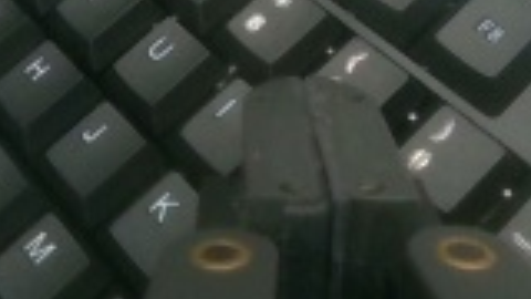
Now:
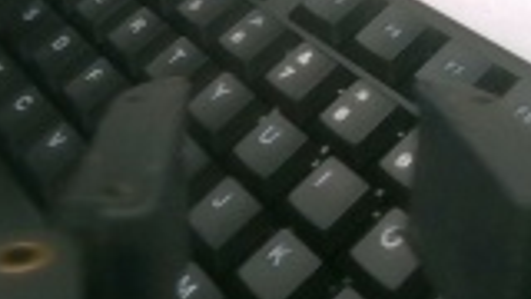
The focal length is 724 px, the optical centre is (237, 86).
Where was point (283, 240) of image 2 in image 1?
[172, 188]
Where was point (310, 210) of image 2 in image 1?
[208, 149]
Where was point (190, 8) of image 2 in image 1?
out of view
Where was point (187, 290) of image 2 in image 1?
[42, 252]
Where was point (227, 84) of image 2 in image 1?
out of view
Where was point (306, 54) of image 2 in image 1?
out of view
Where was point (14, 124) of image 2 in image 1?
out of view
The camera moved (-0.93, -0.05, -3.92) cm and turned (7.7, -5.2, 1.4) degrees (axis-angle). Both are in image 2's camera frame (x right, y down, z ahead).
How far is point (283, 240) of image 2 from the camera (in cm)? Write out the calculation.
In image 1: (172, 188)
Lens distortion: small
With the camera's turn undone = (172, 188) rotated by (-7.7, 5.2, -1.4) degrees = (241, 290)
Parallax in y = 290 - 240 = 50 px
Pixels from centre = 290 - 86 = 204 px
Depth = (focal length × move down - pixels from centre × move ahead) / parallax = (724 × (-0.05) - 204 × (-3.92)) / 50 = (-36.2 - (-799.68)) / 50 = 763.48 / 50 = 15.3 cm
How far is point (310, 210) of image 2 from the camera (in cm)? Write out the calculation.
In image 1: (208, 149)
Lens distortion: small
With the camera's turn undone = (208, 149) rotated by (-7.7, 5.2, -1.4) degrees = (277, 249)
Parallax in y = 249 - 210 = 39 px
Pixels from centre = 249 - 86 = 163 px
Depth = (focal length × move down - pixels from centre × move ahead) / parallax = (724 × (-0.05) - 163 × (-3.92)) / 39 = (-36.2 - (-638.96)) / 39 = 602.76 / 39 = 15.5 cm
